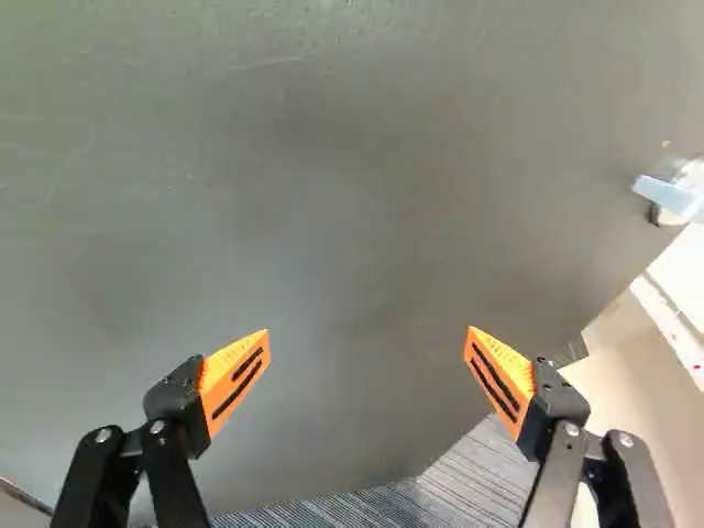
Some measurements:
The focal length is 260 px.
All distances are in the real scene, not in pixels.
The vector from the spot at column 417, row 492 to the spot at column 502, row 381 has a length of 98.6cm.
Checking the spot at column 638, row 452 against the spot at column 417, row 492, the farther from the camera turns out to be the spot at column 417, row 492.
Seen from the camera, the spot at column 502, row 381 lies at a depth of 13.4cm.
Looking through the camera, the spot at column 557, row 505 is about 7.6cm away.
